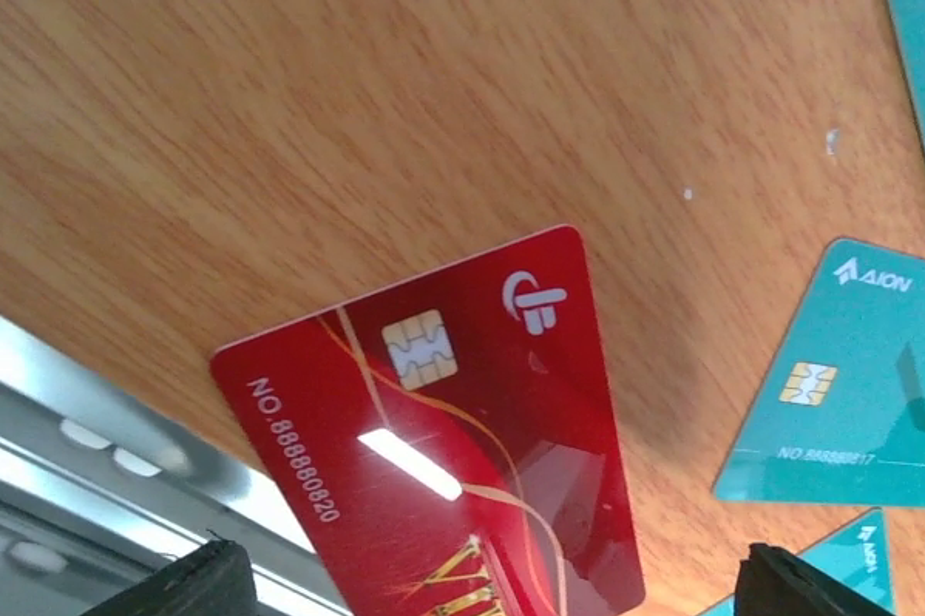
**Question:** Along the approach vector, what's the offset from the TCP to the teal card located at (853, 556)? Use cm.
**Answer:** 3.9 centimetres

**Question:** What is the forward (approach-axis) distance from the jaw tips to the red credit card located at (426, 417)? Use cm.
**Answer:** 0.8 centimetres

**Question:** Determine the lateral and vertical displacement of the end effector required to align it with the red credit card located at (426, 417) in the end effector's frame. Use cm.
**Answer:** left: 1.0 centimetres / up: 2.5 centimetres

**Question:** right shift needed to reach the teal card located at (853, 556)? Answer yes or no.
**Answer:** yes

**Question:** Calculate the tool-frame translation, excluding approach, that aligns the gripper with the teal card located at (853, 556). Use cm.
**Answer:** right: 8.6 centimetres / down: 3.2 centimetres

